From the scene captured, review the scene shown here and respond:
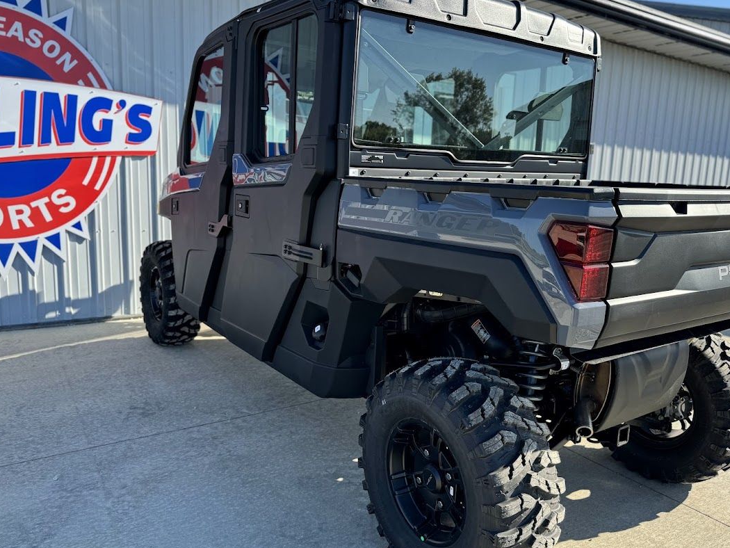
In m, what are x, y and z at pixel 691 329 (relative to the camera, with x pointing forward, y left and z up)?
(2.42, -1.29, -0.22)

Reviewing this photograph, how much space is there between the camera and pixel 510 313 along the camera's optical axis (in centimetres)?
208

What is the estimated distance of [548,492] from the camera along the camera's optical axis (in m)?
2.08

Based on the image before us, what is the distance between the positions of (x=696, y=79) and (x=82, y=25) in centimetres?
1004

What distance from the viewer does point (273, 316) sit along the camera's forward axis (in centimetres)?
336

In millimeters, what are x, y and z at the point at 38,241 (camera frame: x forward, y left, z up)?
(6214, 3211, 317)

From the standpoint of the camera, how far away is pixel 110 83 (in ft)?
20.8

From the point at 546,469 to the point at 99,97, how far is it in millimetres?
5844

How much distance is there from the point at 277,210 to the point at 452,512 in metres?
1.72

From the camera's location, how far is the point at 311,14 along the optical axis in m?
2.92

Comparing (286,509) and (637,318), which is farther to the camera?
(286,509)

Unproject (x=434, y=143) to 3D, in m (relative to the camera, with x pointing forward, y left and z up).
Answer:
(3.09, -0.35, 0.65)

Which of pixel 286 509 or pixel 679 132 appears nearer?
pixel 286 509

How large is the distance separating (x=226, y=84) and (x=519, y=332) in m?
2.54

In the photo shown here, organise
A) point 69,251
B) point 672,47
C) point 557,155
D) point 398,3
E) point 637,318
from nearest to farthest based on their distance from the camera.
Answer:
1. point 637,318
2. point 398,3
3. point 557,155
4. point 69,251
5. point 672,47

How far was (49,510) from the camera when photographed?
9.44ft

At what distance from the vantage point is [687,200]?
1975 millimetres

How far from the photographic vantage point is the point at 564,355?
229cm

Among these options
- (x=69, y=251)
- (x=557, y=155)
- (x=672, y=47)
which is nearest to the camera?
(x=557, y=155)

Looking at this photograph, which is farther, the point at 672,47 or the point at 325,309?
the point at 672,47

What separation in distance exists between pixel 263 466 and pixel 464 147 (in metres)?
1.99

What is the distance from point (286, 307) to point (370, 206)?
0.92 m

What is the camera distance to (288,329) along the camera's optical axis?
3.33m
